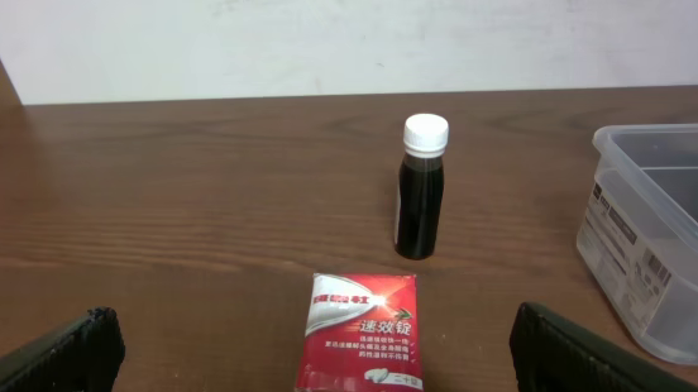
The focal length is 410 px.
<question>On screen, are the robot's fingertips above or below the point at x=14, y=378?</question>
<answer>Above</answer>
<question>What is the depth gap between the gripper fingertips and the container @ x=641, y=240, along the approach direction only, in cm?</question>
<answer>12.4 cm</answer>
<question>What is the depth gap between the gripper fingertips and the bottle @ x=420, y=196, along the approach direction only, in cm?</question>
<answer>19.2 cm</answer>
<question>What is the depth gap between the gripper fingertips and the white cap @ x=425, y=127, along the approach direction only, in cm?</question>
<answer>19.1 cm</answer>
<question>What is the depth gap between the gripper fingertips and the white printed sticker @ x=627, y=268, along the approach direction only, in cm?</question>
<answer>13.0 cm</answer>
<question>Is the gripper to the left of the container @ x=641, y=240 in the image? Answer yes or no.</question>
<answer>Yes</answer>
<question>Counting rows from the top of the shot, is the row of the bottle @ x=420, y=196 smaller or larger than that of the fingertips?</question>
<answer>Smaller</answer>
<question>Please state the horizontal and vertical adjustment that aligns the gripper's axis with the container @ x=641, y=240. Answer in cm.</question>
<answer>19.3 cm right, then 6.1 cm down</answer>
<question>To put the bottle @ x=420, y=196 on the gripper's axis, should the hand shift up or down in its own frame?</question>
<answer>Down</answer>
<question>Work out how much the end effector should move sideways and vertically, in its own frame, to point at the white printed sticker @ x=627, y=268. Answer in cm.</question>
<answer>19.8 cm right, then 8.6 cm down</answer>
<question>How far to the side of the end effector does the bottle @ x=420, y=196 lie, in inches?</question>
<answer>3.3 in right</answer>
